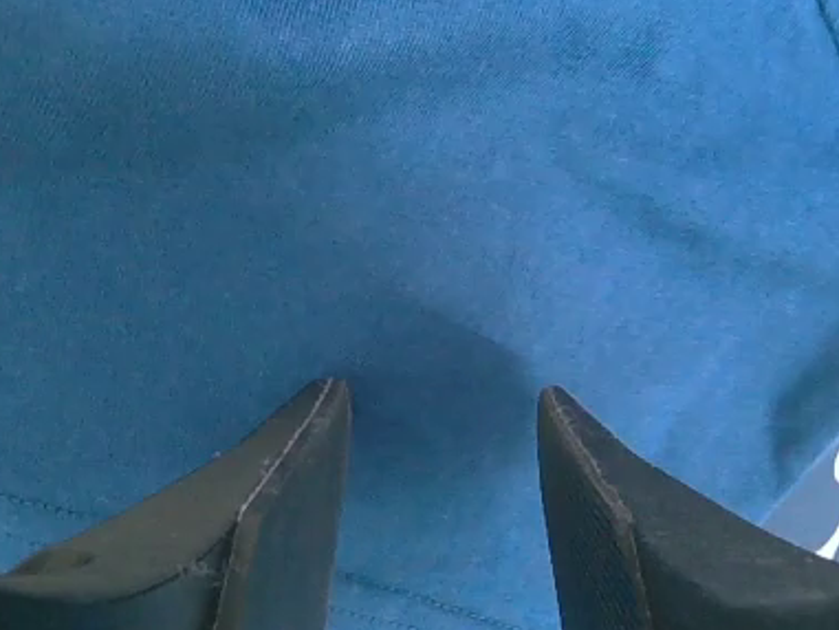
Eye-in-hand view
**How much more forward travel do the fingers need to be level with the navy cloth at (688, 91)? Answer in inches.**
Close to 1.4 in.

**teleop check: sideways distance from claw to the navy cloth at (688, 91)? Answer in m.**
0.041 m right, approximately.

